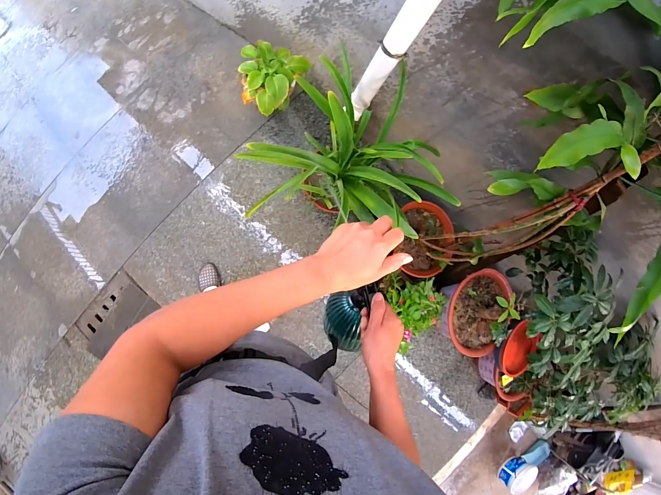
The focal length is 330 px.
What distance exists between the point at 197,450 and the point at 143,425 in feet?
0.154

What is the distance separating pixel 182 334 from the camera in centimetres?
30.1

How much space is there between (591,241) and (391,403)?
863mm

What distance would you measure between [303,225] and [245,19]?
3.439ft

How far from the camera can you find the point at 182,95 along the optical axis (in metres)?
1.342

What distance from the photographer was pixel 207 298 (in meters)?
0.331

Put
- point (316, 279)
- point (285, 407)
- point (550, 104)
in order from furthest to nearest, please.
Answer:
1. point (550, 104)
2. point (316, 279)
3. point (285, 407)

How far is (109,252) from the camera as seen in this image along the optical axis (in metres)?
1.233

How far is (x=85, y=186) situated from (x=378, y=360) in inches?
59.76

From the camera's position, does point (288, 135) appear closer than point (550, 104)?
No

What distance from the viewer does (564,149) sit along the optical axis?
1.603 ft

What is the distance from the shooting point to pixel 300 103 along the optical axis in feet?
4.715

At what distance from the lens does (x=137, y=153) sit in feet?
4.228

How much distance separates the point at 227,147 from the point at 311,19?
2.242 feet

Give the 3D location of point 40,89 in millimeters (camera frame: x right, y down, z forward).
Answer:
(-1618, -928, 1150)

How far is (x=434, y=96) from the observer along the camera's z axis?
0.972 meters

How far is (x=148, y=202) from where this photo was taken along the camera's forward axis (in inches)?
50.79

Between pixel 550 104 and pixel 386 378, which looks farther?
pixel 550 104

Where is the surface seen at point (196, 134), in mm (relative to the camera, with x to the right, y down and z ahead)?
(-596, -519, 1337)

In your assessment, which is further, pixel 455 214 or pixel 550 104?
pixel 455 214

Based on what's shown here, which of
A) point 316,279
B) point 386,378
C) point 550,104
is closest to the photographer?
point 316,279

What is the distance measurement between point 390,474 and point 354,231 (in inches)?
11.42

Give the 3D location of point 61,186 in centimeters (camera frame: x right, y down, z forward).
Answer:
(-132.6, -30.5, 120.4)
